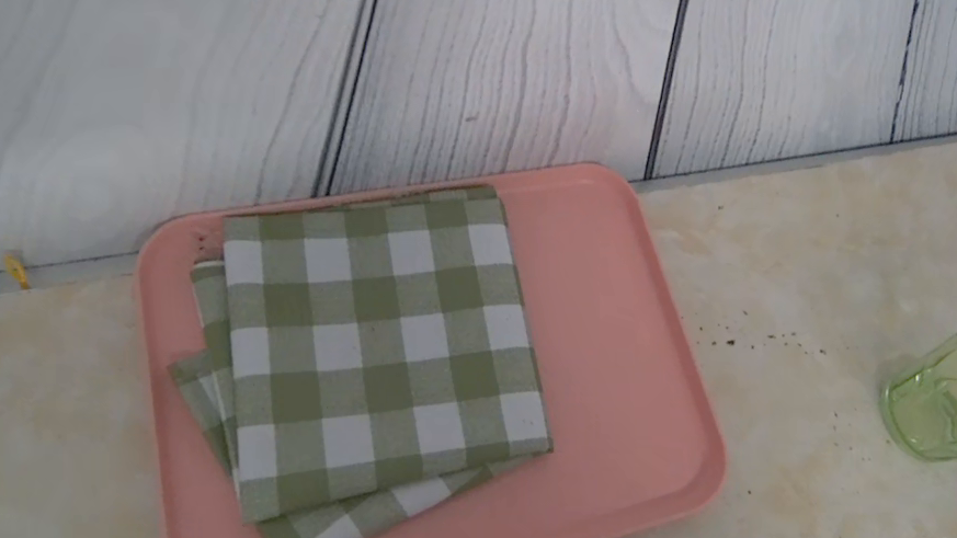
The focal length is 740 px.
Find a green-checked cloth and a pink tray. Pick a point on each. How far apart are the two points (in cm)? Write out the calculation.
Green-checked cloth: at (374, 300), depth ≈ 40.5 cm
Pink tray: at (637, 460), depth ≈ 42.5 cm
Difference in the image plane ≈ 17.1 cm
Depth difference = 42.5 - 40.5 = 2.0 cm
Total distance = √(difference in the image plane² + depth difference²) = √(17.1² + 2.0²) = 17.2 cm
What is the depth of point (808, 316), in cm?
50.3
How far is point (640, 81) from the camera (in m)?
0.430
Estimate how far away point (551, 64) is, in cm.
39.6
